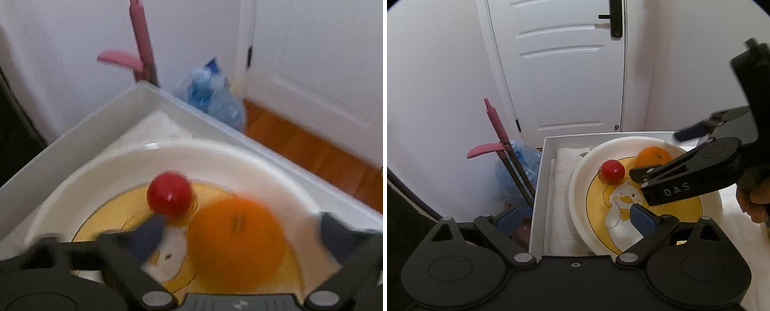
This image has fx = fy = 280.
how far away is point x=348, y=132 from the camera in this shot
About 43.5 in.
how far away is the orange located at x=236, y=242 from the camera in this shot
About 5.5 in.
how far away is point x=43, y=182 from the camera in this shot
About 8.2 in.
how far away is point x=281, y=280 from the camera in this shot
About 6.4 in.
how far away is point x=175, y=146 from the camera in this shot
About 8.0 in.
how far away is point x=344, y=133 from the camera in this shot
About 44.1 in.
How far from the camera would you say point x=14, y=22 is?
About 18.8 in.
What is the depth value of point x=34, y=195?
About 8.0 in.
